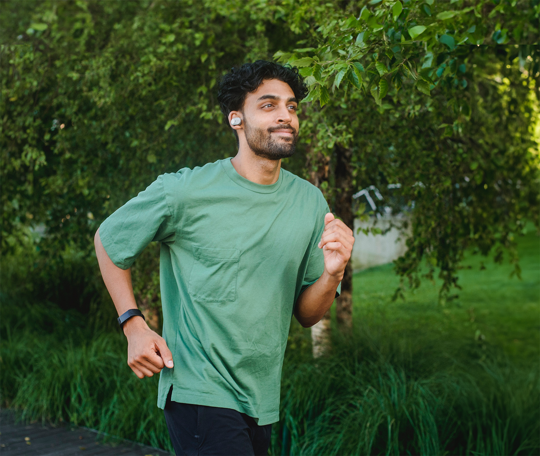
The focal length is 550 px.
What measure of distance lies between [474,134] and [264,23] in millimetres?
2625

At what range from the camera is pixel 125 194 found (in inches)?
212

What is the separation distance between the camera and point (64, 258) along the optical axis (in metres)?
8.66

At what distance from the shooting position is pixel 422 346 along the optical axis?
522 cm

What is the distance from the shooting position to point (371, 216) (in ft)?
22.5

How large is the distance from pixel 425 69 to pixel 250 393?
1.82 meters

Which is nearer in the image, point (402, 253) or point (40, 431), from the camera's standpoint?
point (40, 431)

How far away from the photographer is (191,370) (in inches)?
82.3

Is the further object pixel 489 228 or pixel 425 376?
pixel 489 228

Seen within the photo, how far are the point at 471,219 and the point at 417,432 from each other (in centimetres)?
258

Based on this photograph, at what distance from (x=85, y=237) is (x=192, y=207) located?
14.5 ft

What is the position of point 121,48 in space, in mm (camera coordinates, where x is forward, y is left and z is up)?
(5039, 1363, 1645)

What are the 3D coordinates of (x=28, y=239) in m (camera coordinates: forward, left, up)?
(8.25, 3.63, -0.17)

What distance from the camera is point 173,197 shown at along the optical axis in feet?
7.02

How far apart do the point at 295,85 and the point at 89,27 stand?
349cm

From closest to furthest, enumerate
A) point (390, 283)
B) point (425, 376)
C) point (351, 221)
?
1. point (425, 376)
2. point (351, 221)
3. point (390, 283)

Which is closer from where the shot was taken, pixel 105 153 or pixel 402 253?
pixel 105 153

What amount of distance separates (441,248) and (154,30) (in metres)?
3.13

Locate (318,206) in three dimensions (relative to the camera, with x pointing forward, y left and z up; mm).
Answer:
(2402, -214, 95)

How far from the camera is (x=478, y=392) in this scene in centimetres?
402

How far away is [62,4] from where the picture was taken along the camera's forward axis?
5691 millimetres

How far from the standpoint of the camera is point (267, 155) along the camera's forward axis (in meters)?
2.20

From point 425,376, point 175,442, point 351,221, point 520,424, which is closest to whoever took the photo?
point 175,442
